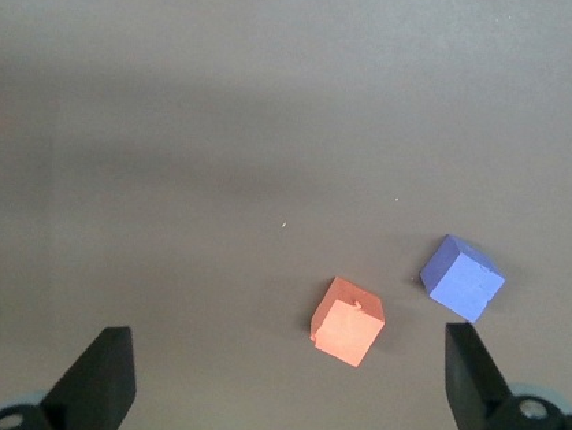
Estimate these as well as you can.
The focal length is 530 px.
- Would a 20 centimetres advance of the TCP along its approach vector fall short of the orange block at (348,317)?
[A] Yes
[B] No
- [A]
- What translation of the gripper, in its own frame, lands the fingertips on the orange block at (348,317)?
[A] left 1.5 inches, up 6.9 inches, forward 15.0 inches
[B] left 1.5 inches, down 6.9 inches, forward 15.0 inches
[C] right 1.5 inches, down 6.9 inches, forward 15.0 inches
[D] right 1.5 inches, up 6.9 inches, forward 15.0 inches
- [C]
